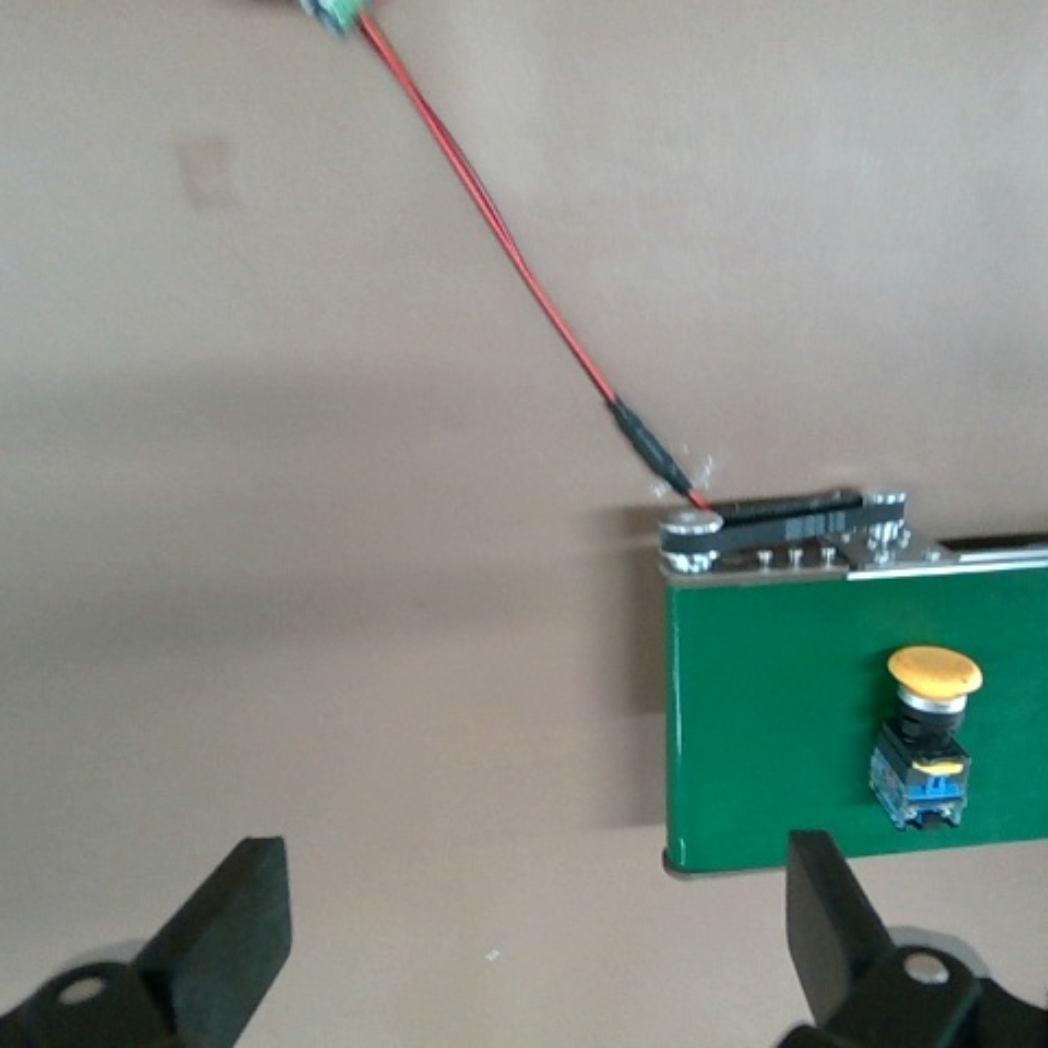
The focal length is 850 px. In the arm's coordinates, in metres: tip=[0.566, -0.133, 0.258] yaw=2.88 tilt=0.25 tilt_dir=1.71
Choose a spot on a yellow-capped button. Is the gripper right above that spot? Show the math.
Yellow-capped button: pixel (935, 675)
Where the gripper would land: (521, 493)
Gap right in the picture ≈ 0.178 m
Gap up in the picture ≈ -0.068 m
Picture right, in the arm's axes = (cos(yaw), sin(yaw)) = (cos(2.88), sin(2.88)) = (-0.966, 0.259)
Picture up, in the arm's axes = (-sin(yaw), cos(yaw)) = (-0.259, -0.966)
Move = gap right · picture right + gap up · picture up = 0.178 · (-0.966, 0.259) + (-0.068) · (-0.259, -0.966) = (-0.154, 0.112) m
Goal = tip + move = (0.566, -0.133) + (-0.154, 0.112) = (0.412, -0.021) m
Distance to move = √((-0.154)² + 0.112²) = 0.190 m
Lined up (within 0.02 m)? 0.190 ≥ 0.02, so no
